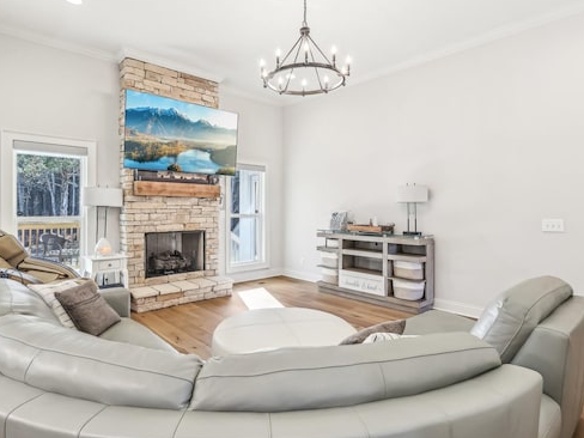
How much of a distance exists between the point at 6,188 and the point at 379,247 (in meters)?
4.35

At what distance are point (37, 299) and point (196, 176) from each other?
331cm

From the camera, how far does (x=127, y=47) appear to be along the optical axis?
4009mm

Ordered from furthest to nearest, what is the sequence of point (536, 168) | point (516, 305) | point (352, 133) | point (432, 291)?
point (352, 133) > point (432, 291) > point (536, 168) > point (516, 305)

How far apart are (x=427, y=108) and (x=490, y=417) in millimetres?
4140

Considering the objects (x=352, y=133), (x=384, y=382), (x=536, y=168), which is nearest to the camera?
(x=384, y=382)

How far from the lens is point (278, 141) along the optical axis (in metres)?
6.22

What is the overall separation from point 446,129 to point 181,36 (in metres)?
3.14

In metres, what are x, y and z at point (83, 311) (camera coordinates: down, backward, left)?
(0.52, -2.02, 1.18)

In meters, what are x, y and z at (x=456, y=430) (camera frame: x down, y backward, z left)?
(0.46, -0.84, -0.36)

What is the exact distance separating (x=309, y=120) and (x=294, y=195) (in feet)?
4.09

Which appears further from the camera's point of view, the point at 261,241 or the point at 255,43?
the point at 261,241

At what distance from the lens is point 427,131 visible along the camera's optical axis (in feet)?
14.6

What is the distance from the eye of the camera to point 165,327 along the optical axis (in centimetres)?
356

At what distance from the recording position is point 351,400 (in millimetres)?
865

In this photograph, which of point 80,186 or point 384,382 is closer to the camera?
point 384,382

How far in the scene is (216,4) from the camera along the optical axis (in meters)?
3.21

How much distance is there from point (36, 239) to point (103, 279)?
829mm

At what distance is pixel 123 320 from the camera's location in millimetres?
2335

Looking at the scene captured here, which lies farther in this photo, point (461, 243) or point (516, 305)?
point (461, 243)

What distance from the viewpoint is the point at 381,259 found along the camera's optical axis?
471 centimetres

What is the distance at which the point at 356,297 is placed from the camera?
482 cm

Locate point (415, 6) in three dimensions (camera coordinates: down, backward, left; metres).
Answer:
(-1.94, -3.34, -1.12)
